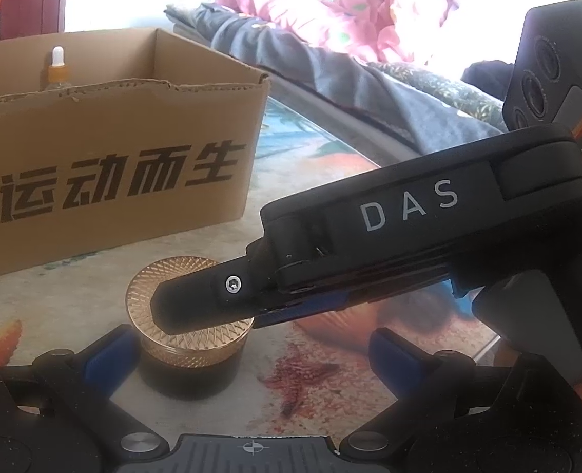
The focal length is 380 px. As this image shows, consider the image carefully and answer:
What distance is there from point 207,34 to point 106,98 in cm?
86.6

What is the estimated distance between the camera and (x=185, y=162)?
22.4 centimetres

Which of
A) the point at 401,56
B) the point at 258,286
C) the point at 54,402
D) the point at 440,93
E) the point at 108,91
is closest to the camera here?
the point at 54,402

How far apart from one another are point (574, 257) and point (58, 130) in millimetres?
216

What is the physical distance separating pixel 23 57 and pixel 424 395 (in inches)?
15.66

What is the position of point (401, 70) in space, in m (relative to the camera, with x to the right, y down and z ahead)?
(0.188, -0.273, 0.580)

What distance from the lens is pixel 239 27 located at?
2.667 ft

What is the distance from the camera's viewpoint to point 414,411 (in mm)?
72

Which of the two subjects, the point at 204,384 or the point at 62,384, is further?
the point at 204,384

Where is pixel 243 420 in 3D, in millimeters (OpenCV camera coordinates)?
(-21, 85, 163)

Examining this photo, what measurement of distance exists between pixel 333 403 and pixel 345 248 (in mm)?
133

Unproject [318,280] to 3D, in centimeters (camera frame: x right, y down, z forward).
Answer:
(0.6, 0.9, 7.9)

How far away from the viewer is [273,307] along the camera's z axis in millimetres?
103

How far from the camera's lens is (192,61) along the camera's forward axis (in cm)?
29.4

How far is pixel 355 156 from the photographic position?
449 millimetres

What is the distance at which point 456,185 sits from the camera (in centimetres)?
7.2

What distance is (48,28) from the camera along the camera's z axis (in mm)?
1438

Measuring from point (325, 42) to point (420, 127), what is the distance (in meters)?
0.45

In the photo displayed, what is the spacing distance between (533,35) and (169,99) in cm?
17.5

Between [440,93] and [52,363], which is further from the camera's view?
[440,93]

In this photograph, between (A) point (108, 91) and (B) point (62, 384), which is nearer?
(B) point (62, 384)

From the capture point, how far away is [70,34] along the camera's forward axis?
0.945ft

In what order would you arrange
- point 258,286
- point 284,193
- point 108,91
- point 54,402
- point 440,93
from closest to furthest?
point 54,402 → point 258,286 → point 108,91 → point 284,193 → point 440,93
